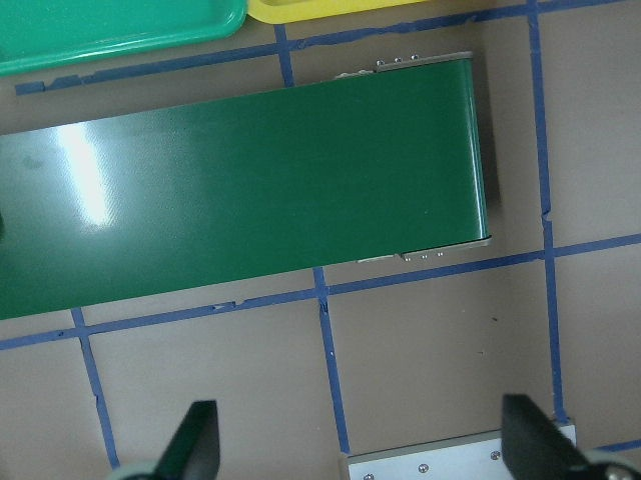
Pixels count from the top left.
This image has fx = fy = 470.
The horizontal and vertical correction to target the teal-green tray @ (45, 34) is 26cm to the left and 21cm up.
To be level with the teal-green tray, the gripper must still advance 28cm.
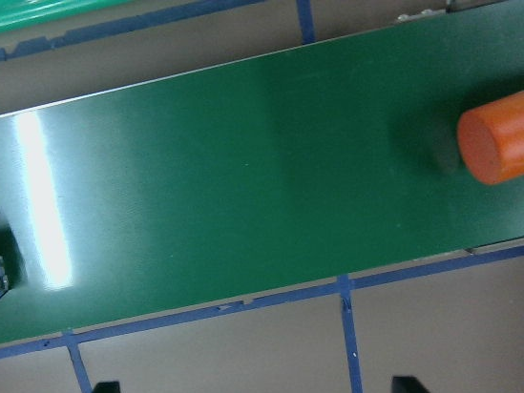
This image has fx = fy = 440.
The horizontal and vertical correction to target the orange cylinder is 14cm to the right and 10cm up.
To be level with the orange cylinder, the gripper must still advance 10cm.
